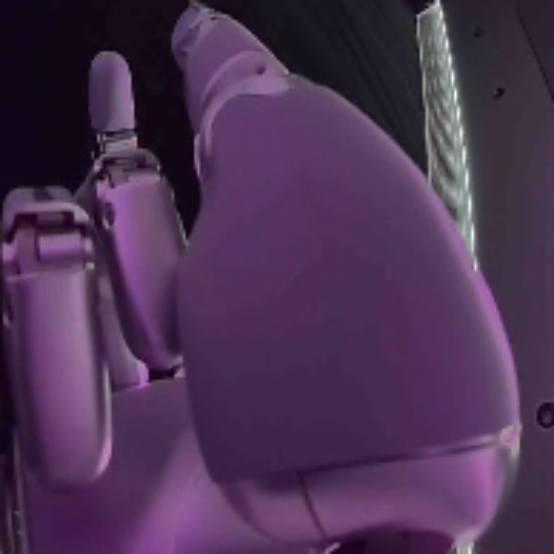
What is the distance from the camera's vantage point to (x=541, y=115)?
1.800 m

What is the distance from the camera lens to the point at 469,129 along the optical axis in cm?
215.7

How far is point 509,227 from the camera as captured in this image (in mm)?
1815

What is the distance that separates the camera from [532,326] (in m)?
1.598

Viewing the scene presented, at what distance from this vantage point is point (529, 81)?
1899mm

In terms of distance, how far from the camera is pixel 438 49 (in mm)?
2504

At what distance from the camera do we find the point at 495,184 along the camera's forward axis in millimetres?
1939
